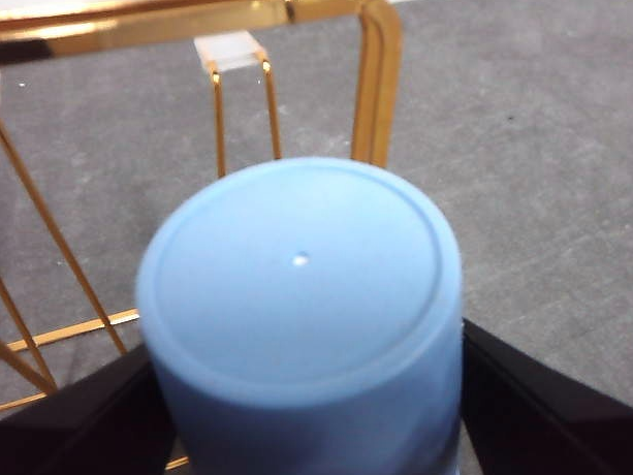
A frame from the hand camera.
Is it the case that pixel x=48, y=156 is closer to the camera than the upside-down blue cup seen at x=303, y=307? Nope.
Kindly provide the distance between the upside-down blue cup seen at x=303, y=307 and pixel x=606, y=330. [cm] approx 23.4 centimeters
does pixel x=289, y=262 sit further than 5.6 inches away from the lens Nope.
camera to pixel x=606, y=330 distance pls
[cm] I'd say 24.9 centimeters.
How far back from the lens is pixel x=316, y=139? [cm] Roughly 37.6 centimeters from the viewpoint.
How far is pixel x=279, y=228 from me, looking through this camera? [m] 0.088 meters, roughly.
